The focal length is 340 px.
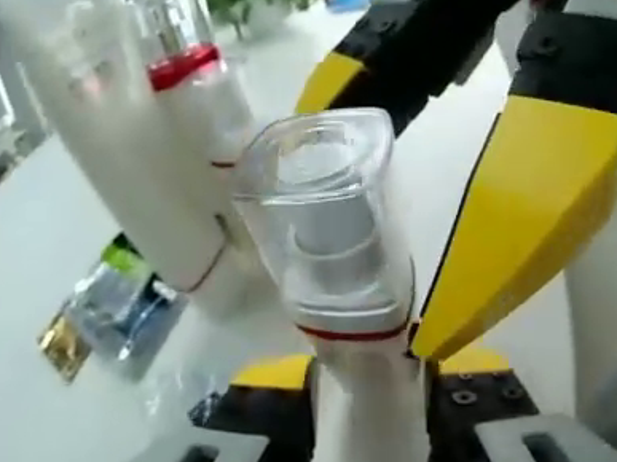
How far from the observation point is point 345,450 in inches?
4.81

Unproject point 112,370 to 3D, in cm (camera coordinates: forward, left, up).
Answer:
(17.8, 12.8, -9.2)

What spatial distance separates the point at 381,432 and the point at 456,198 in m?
0.15

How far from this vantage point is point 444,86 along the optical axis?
0.09m

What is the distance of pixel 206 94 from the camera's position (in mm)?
126

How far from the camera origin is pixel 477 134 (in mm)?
255

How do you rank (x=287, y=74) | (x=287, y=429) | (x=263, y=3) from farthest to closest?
(x=263, y=3) → (x=287, y=74) → (x=287, y=429)

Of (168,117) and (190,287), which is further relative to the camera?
(190,287)

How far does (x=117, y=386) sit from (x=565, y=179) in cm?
23.0

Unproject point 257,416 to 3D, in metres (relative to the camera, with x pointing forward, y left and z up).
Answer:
(0.074, 0.014, -0.046)

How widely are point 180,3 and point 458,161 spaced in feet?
0.71

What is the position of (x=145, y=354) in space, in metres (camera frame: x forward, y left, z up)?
(0.182, 0.102, -0.077)

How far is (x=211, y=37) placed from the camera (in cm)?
15.0

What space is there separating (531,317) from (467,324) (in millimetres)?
125

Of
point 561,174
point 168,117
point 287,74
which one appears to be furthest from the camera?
point 287,74

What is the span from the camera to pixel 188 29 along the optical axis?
5.34 inches

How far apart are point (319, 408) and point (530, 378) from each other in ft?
0.31

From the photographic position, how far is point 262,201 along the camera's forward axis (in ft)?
0.21

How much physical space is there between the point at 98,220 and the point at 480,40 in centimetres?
37.3

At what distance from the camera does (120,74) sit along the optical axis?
0.11 metres

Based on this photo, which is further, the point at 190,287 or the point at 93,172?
the point at 190,287

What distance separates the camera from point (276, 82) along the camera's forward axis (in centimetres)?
48.9

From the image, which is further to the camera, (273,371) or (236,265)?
(236,265)
